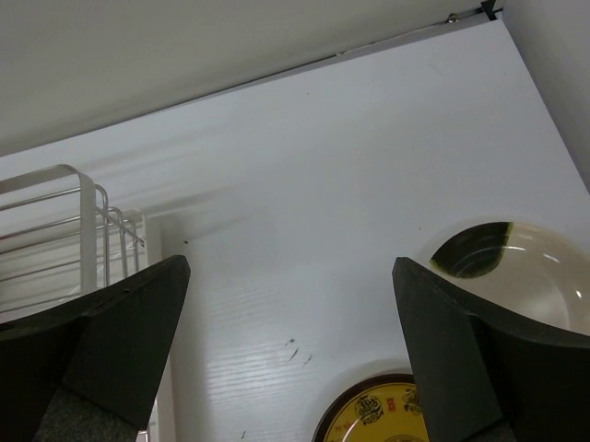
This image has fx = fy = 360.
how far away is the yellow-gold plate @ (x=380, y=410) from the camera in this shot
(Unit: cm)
29.7 centimetres
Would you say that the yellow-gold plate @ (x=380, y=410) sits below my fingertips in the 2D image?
yes
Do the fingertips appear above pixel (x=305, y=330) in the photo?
yes
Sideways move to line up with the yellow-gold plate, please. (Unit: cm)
7.0 centimetres right
